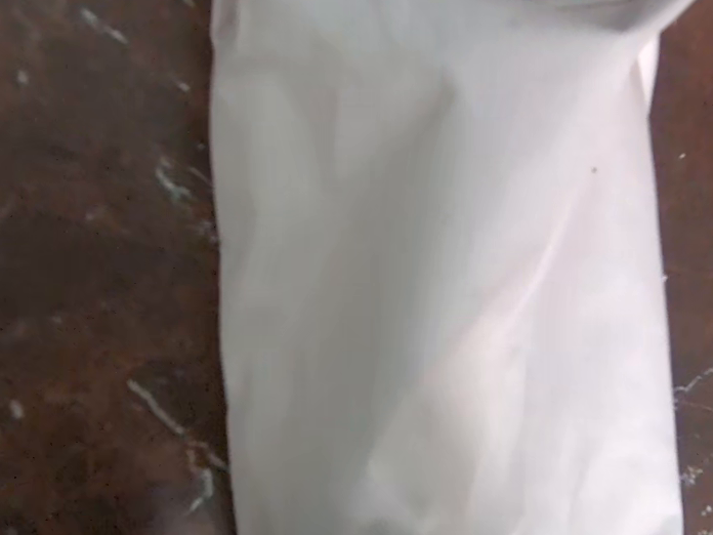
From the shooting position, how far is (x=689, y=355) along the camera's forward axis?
14.9 centimetres

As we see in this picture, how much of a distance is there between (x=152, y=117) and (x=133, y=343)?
0.031 m

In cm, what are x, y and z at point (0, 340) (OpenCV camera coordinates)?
(-4.9, 1.0, 9.7)

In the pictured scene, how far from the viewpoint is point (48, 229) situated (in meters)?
0.098

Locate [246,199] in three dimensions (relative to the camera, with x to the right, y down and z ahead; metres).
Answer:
(-0.016, -0.010, 0.105)

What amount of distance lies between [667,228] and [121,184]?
0.352 feet

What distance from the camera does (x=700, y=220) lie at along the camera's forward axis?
146mm

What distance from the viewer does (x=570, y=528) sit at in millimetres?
131

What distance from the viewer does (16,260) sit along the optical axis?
0.317 feet

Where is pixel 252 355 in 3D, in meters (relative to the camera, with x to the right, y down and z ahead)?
(-0.016, 0.013, 0.108)

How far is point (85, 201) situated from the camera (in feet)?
0.325

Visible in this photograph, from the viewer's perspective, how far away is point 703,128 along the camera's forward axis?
14.3 centimetres

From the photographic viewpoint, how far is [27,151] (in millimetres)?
96

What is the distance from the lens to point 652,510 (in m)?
0.141
